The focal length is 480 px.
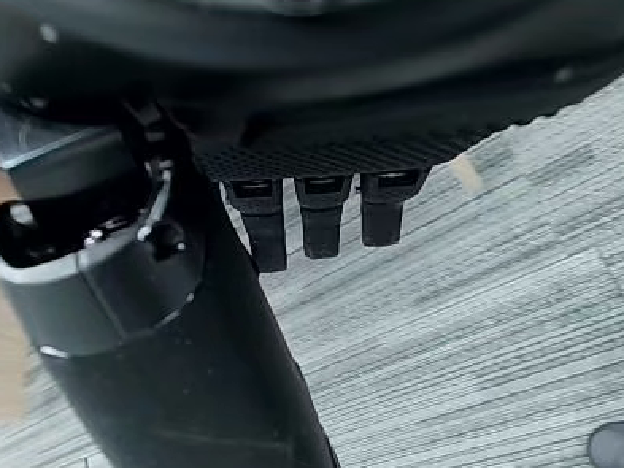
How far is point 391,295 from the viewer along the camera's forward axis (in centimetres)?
66.4

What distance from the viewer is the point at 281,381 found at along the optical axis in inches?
2.79

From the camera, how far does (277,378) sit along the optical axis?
0.230 ft

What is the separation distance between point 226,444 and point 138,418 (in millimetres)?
13

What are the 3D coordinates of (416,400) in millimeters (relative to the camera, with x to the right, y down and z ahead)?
(134, 215, 612)

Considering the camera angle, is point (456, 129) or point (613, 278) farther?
point (613, 278)

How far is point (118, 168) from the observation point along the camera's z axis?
6.0cm

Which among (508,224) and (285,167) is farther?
(508,224)

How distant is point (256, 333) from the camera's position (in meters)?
0.068

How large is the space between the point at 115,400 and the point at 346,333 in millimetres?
639

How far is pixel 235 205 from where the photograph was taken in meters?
0.128

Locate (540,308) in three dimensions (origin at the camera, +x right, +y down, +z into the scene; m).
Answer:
(0.257, 0.087, 0.572)

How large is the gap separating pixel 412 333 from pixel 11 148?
24.38 inches

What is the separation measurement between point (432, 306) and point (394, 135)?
593 millimetres

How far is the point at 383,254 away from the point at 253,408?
62.7 cm

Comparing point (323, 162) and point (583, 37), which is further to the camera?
point (323, 162)

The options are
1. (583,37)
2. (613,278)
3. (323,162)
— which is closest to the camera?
(583,37)

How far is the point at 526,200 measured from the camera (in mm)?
610

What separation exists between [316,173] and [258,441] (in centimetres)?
4.3

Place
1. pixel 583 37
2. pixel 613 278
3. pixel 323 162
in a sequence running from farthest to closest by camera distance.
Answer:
pixel 613 278 → pixel 323 162 → pixel 583 37

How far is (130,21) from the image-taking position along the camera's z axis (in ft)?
0.148

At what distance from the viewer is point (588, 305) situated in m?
0.551

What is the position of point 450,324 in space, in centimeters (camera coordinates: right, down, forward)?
(17.2, 11.5, 61.6)
